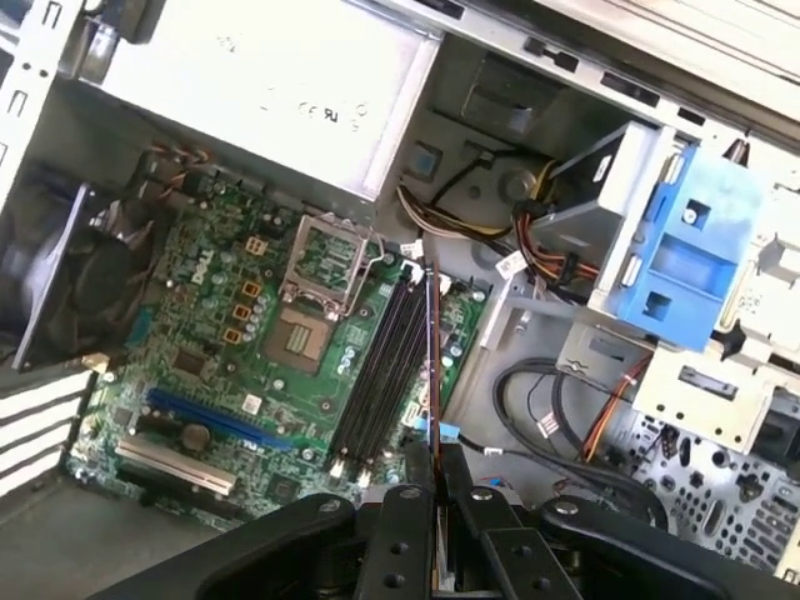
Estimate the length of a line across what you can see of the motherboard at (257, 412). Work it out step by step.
Actual size ≈ 24.7 cm
Edges: (217, 528), (326, 215)
Size in pixels = √((326 − 217)² + (528 − 215)²) = 331 px
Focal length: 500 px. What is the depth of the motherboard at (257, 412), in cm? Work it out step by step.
Depth = focal length × actual size / size in pixels = 500 × 24.7 / 331 = 37.3 cm
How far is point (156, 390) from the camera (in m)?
0.356
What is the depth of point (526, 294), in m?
0.370
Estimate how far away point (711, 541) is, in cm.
27.7
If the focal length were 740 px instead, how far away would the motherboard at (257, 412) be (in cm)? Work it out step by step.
Depth = focal length × actual size / size in pixels = 740 × 24.7 / 331 = 55.2 cm
